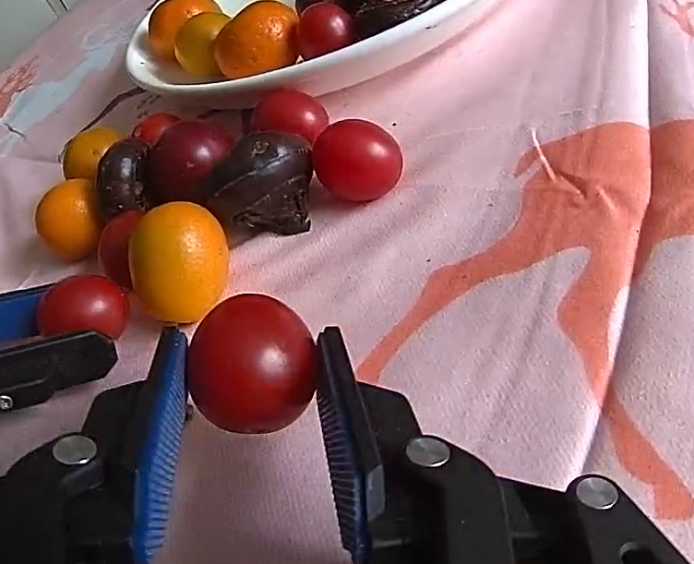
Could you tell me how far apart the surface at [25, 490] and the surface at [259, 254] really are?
14.2 centimetres
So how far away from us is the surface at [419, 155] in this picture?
20.9 centimetres
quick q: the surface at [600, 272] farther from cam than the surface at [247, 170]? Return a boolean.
false
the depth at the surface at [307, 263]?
19.2 centimetres
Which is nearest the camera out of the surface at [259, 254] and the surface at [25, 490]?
the surface at [25, 490]
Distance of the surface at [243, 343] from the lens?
11.4 centimetres
